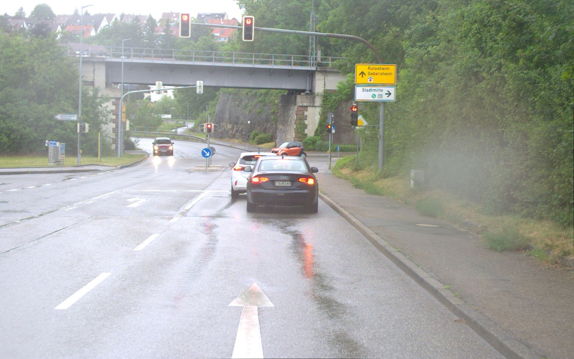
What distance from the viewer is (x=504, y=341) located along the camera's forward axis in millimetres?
8118

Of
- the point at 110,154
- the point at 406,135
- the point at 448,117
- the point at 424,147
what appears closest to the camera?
the point at 448,117

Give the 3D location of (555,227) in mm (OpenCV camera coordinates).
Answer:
(4610, 875, 17477)

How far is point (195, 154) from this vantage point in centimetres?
6011

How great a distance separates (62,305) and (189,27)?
29973 mm

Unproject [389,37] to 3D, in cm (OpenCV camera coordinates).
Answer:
(604, -798, 5939)

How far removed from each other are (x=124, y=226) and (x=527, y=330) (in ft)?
42.4

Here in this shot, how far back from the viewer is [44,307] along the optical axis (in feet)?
33.0

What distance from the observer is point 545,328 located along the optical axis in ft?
28.9

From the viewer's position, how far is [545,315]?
9.59m

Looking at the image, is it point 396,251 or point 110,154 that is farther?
point 110,154

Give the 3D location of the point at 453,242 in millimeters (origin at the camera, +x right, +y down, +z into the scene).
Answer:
(2818, 1103, 17089)

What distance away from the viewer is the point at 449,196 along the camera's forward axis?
2778 centimetres

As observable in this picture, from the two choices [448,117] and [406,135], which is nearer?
[448,117]

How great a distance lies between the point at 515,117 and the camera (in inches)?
860

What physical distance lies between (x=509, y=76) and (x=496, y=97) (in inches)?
21.0

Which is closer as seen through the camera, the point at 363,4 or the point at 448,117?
the point at 448,117

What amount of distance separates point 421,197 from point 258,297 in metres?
19.0

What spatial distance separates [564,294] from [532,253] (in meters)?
4.76

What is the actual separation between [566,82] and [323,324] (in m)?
9.09

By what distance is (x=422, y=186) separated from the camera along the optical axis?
2994 cm

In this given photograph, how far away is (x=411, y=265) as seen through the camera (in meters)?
13.6

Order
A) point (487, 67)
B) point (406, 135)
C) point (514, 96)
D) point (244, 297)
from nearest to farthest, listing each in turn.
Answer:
1. point (244, 297)
2. point (514, 96)
3. point (487, 67)
4. point (406, 135)
